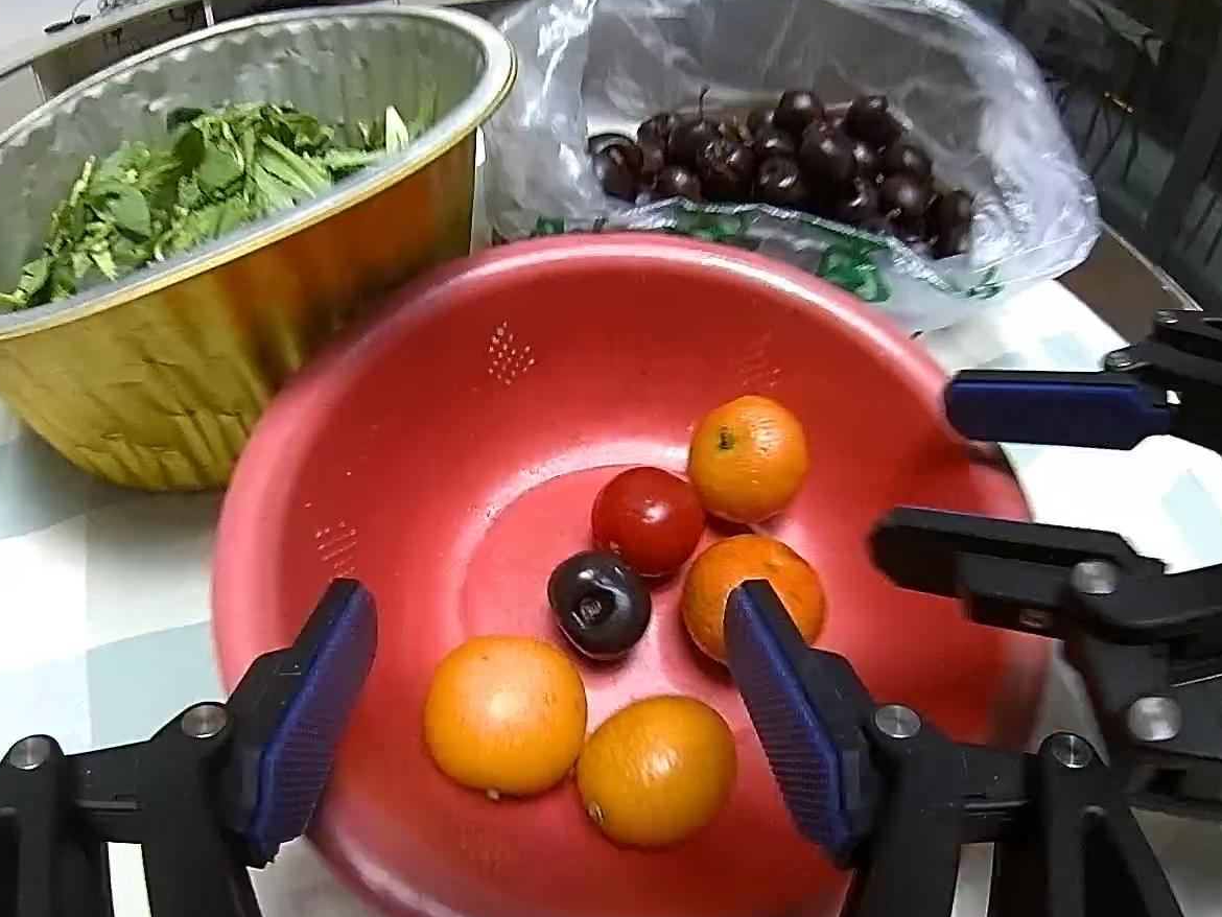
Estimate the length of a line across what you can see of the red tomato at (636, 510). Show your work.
True size: about 2.9 cm
Opposite edges: (603, 489), (693, 547)
Size in the image = sqrt((693 - 603)^2 + (547 - 489)^2) = 107 px
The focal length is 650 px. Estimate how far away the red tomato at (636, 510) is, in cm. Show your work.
Distance from the camera = focal length * true size / size in the image = 650 * 2.9 / 107 = 17.6 cm
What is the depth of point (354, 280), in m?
0.16
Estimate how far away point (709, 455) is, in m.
0.19
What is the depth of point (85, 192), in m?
0.22
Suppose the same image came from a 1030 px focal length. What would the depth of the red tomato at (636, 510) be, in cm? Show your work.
Distance from the camera = focal length * true size / size in the image = 1030 * 2.9 / 107 = 27.9 cm
